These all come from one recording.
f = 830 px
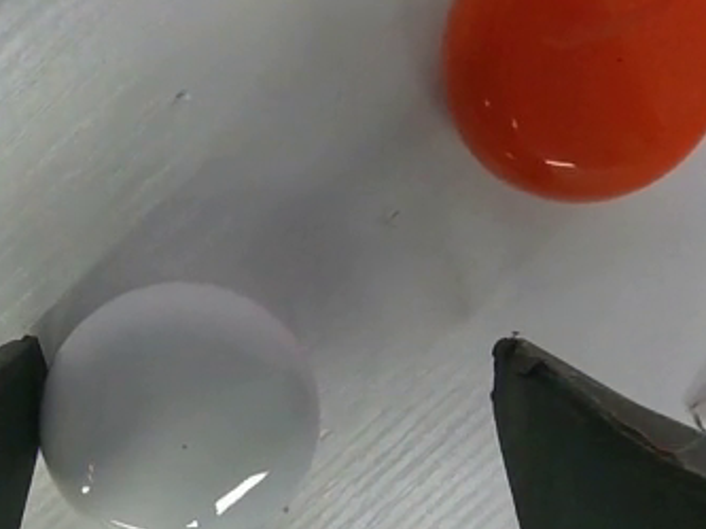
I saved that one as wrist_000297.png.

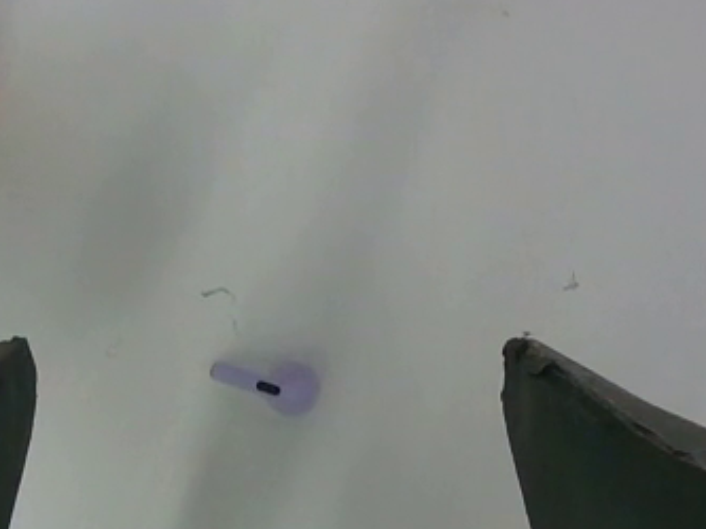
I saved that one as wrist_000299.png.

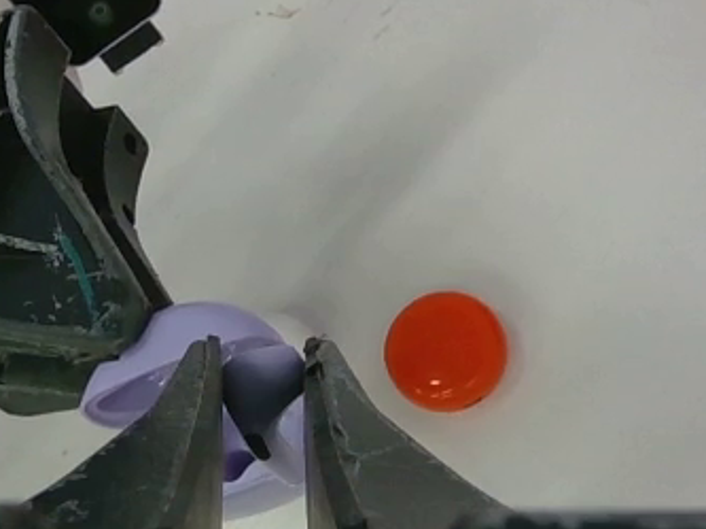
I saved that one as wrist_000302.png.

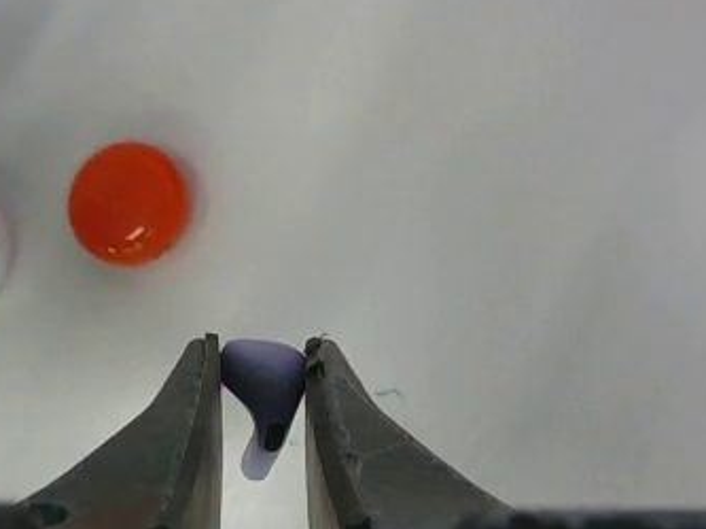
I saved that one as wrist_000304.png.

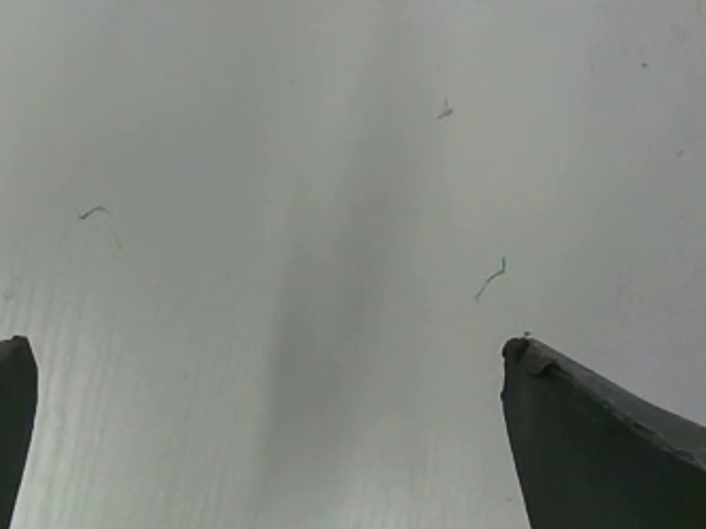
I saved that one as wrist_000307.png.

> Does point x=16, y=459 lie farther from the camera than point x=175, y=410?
no
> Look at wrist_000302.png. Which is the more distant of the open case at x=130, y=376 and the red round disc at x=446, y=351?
the red round disc
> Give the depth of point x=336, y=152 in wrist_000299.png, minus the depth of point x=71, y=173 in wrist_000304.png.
-4.5 centimeters
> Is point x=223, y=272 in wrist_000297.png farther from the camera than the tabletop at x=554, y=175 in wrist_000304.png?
no
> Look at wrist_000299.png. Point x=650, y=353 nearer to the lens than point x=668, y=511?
no
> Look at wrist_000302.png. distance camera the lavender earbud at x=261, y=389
14.3 centimeters
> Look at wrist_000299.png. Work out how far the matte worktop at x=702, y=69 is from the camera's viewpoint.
33.6 centimeters
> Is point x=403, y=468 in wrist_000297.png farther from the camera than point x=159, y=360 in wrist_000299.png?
no
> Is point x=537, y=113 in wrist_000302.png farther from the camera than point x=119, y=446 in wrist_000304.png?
yes
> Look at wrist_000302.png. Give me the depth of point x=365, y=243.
38.6 centimeters
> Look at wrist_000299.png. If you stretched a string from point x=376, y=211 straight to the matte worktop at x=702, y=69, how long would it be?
14.9 centimeters
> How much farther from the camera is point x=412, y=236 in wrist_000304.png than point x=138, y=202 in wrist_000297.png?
16.6 centimeters
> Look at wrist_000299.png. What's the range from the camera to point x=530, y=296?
29.3 centimeters
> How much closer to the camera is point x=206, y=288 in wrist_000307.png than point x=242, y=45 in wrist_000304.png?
6.1 centimeters
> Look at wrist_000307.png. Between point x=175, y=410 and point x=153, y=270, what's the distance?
4.7 centimeters
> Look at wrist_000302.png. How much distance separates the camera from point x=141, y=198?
44.9 centimeters
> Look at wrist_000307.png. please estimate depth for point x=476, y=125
28.7 centimeters
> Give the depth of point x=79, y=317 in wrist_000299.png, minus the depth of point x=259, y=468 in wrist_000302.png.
9.0 centimeters
